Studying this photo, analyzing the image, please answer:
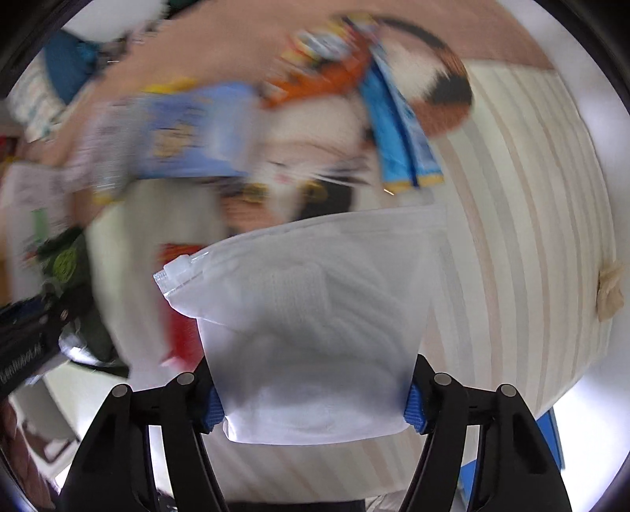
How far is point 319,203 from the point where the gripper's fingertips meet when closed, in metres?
0.075

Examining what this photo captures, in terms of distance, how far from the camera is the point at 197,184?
0.147 meters

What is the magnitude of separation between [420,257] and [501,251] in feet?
0.340

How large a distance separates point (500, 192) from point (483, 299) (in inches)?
3.01

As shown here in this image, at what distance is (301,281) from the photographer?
0.082 meters

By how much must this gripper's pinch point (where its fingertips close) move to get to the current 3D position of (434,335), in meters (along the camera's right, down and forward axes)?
(0.080, 0.009, 0.013)

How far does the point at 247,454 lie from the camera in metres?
0.168

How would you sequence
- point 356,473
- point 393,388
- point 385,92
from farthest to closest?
point 356,473 > point 385,92 > point 393,388

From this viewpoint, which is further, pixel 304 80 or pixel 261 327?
pixel 304 80

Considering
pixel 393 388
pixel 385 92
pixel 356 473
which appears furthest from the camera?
pixel 356 473

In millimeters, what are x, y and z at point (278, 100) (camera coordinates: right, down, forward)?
(-23, -112, 135)

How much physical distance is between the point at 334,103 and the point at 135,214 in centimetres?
17.2

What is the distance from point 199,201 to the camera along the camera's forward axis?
0.148 meters

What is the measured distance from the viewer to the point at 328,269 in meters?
0.082

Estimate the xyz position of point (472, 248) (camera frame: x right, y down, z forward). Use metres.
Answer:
(0.104, -0.012, 0.134)

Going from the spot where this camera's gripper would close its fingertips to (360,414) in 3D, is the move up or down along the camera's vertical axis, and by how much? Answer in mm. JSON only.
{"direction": "down", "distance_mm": 21}

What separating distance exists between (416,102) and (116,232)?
0.257 m

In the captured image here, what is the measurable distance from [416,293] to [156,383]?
0.731 feet

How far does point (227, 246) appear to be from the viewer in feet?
0.270

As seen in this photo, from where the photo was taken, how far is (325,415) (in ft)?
0.265

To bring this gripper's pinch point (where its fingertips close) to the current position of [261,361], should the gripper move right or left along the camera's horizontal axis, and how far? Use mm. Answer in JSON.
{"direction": "left", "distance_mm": 20}

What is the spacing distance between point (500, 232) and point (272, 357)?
0.162 meters

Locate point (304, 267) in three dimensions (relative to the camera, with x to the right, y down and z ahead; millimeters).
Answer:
(-3, 0, 82)

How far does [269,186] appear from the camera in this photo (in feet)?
0.468

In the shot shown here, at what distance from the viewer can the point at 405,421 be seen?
8.0cm

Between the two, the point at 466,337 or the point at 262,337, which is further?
the point at 466,337

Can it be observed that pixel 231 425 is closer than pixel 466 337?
Yes
